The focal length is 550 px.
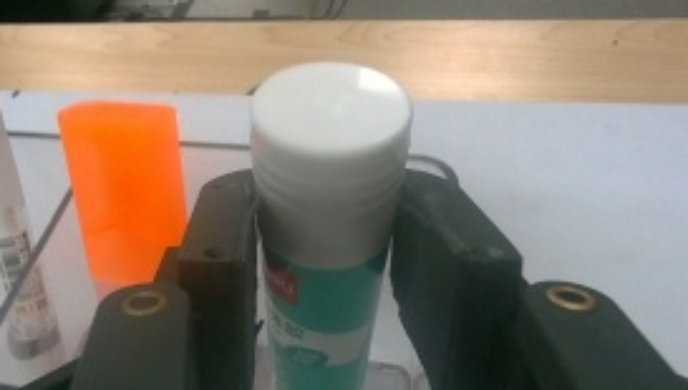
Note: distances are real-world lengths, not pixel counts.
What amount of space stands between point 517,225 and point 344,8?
1403 millimetres

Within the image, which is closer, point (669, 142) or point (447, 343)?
point (447, 343)

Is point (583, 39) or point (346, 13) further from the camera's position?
point (346, 13)

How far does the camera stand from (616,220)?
23.1cm

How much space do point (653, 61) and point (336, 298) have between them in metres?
0.30

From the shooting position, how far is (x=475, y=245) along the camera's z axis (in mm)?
79

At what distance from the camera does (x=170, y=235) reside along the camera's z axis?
0.12 m

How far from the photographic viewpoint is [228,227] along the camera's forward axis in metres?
0.08

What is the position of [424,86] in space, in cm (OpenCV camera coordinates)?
(4.5, -6.1, 32.1)

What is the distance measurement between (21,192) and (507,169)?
0.640 ft

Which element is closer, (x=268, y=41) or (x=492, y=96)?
(x=492, y=96)

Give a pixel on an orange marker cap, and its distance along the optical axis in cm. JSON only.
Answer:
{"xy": [122, 189], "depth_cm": 10.9}

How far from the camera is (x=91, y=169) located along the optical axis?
107mm

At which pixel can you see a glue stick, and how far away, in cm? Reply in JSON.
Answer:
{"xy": [328, 222], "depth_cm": 9.1}

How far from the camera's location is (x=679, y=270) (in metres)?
0.22

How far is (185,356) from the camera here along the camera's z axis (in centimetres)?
6.1

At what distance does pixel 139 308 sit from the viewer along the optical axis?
0.07 m

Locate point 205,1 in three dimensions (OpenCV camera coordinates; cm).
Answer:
(-42.0, -58.4, 164.1)
